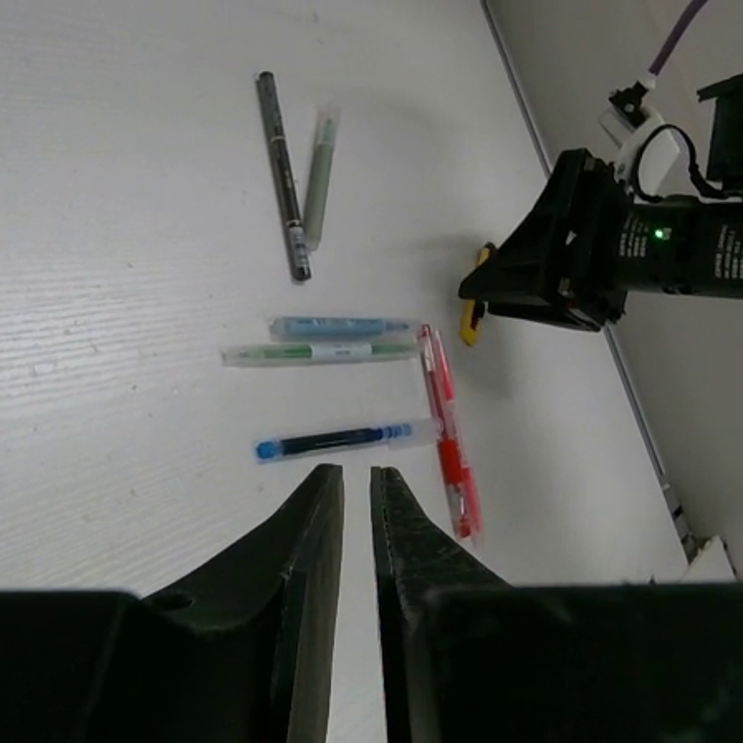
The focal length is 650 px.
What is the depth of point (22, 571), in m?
0.259
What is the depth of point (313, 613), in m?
0.102
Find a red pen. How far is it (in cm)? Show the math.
Position in the image: (462, 492)
Opposite edges: (428, 324), (470, 536)
Apparent span = √((470 - 428)² + (536 - 324)²) = 216 px
True span ≈ 15.1 cm
Distance = focal length · true span / apparent span = 650 · 15.1 / 216 = 45.4 cm
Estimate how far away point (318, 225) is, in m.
0.409
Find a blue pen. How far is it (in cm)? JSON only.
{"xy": [293, 330], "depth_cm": 37.5}
